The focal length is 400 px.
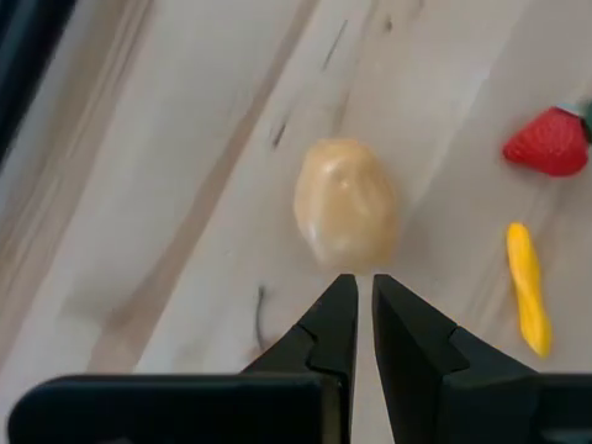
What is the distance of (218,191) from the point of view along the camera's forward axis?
0.648ft

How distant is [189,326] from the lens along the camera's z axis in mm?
205

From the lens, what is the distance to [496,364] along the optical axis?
0.058 metres

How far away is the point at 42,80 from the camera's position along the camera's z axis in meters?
0.188

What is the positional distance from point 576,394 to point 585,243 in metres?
0.201

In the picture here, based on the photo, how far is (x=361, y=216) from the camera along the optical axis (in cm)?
19.0

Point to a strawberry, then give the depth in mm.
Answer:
[549,139], 167 mm

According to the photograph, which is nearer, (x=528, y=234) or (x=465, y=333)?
(x=465, y=333)

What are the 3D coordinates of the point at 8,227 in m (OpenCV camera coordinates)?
(-0.136, 0.003, 0.202)

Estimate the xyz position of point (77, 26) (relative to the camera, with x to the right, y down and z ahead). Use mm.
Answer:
(-96, -87, 186)

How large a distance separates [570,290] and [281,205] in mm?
155

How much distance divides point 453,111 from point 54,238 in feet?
0.664

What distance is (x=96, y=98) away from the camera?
19.5cm

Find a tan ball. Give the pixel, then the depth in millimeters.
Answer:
(347,221), 191 millimeters

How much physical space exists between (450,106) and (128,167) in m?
0.157

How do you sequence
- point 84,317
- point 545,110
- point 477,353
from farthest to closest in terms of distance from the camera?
point 84,317
point 545,110
point 477,353

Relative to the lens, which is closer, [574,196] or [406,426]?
[406,426]

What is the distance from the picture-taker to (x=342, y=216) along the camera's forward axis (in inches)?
7.53

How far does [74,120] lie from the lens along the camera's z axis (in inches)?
7.70
